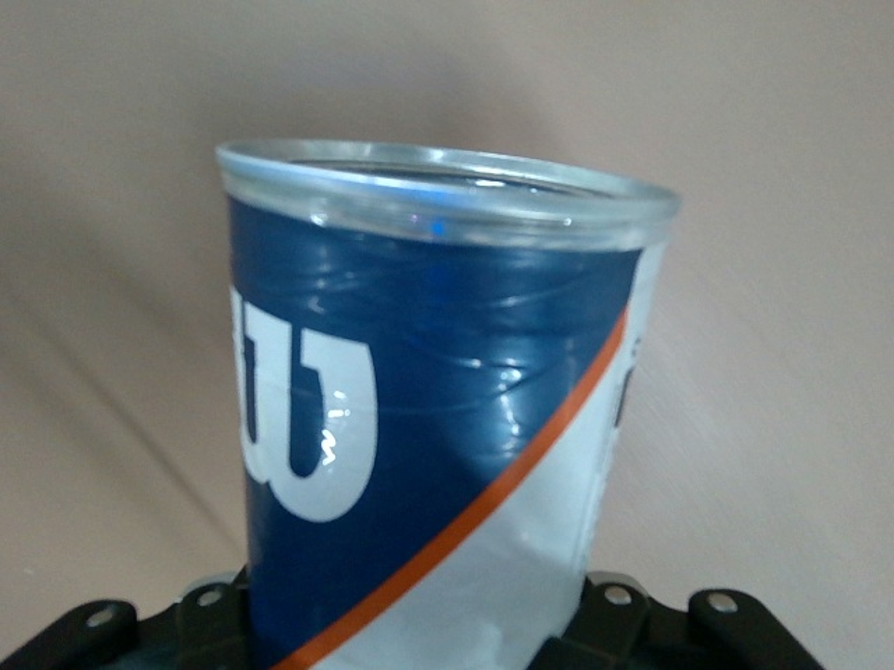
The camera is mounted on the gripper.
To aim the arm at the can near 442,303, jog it 0.9 cm right and 7.3 cm up.
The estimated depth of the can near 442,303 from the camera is 9.7 cm.
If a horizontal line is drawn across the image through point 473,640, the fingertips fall above it.
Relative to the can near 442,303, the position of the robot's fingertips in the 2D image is lower.
